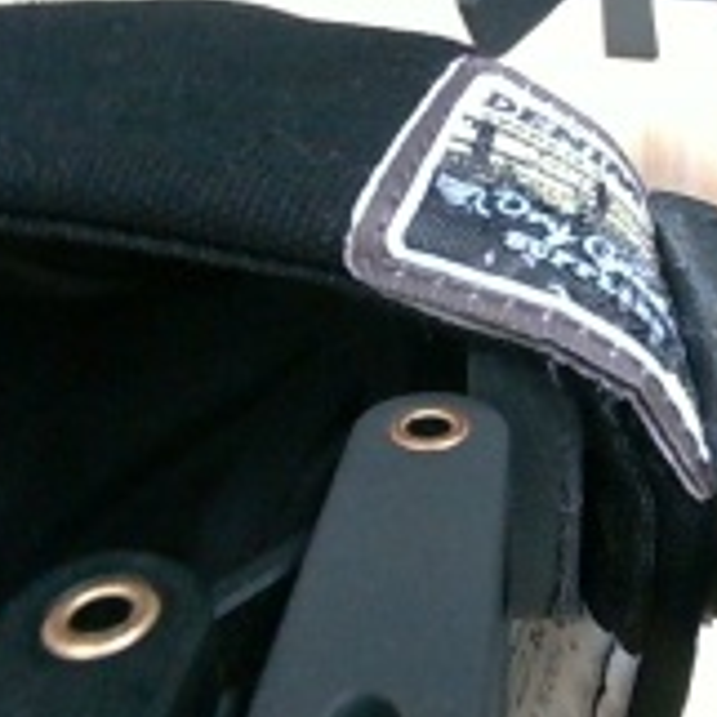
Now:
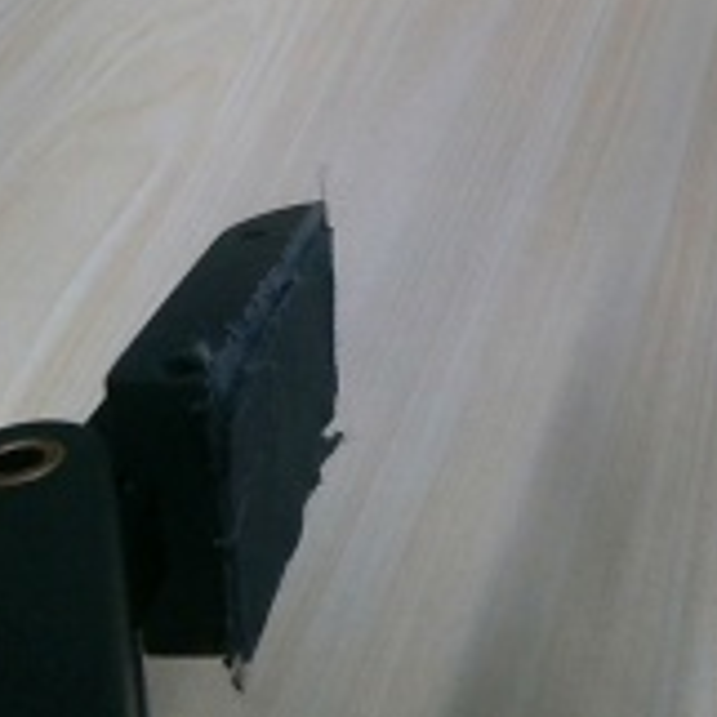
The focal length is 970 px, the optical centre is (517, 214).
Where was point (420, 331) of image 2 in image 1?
out of view
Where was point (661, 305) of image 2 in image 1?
out of view
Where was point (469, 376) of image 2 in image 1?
out of view
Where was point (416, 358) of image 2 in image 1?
out of view
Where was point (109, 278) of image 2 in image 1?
out of view
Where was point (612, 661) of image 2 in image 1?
out of view
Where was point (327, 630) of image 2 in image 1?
out of view
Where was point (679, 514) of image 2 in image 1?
out of view
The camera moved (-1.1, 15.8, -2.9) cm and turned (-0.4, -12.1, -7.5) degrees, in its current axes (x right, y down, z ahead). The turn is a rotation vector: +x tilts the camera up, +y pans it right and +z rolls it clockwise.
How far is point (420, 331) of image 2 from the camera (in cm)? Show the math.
In image 1: out of view, so can't triangulate
Depth by eye ≈ 20.8 cm
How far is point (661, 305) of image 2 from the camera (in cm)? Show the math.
In image 1: out of view, so can't triangulate
Depth by eye ≈ 21.3 cm
